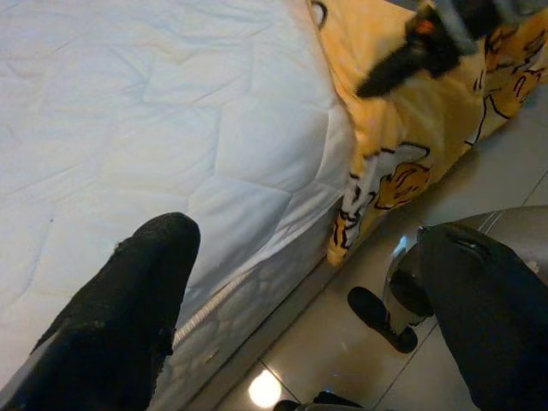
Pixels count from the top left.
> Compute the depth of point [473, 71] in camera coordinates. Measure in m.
about 0.449 meters
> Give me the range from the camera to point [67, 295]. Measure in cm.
about 29.6 centimeters
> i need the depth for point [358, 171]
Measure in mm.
about 417 millimeters
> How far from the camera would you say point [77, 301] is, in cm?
about 6.4 centimeters
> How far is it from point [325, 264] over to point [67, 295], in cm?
about 43.6 centimeters
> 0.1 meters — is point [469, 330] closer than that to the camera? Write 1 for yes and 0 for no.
1
